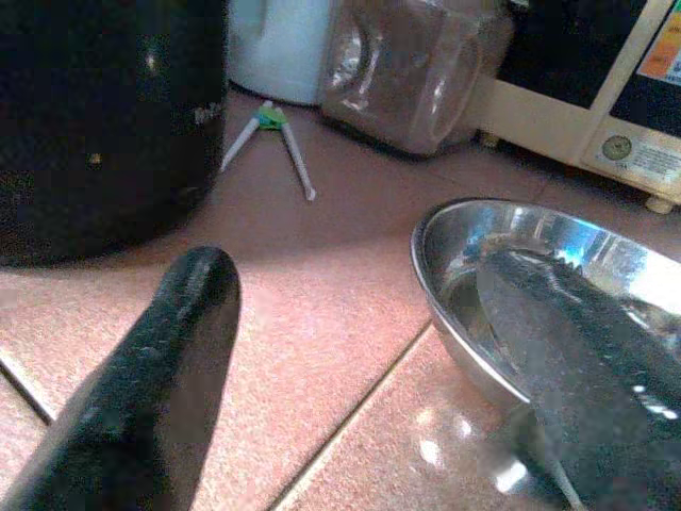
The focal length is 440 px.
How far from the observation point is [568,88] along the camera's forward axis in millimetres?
337

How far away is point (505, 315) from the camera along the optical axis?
0.092 meters

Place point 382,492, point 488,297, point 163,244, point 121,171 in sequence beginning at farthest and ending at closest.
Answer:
1. point 163,244
2. point 121,171
3. point 382,492
4. point 488,297

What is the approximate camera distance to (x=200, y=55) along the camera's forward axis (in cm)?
17.2

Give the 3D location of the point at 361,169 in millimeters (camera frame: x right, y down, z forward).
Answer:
(13, -59, 291)

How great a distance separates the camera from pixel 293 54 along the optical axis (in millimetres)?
355

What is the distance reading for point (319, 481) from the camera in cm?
12.1

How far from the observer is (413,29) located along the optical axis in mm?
286

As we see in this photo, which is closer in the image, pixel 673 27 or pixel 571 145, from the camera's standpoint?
pixel 673 27

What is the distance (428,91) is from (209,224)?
186 millimetres

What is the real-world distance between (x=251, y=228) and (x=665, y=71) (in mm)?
316

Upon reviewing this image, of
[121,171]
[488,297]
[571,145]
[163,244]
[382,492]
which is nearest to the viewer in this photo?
[488,297]

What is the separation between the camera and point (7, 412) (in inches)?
4.57

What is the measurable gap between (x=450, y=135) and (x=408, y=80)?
5.9 centimetres

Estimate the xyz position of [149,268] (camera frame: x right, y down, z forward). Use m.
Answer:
(-0.078, 0.005, 0.172)

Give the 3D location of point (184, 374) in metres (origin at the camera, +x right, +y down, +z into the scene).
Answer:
(-0.024, 0.018, 0.064)

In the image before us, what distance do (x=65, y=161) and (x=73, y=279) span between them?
0.044 meters

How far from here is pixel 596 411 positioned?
2.59 inches

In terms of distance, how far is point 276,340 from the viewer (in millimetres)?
159

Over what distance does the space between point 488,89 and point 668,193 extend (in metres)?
0.162

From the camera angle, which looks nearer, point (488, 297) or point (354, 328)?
point (488, 297)

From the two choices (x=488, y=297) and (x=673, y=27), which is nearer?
(x=488, y=297)

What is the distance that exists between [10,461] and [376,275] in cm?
14.4
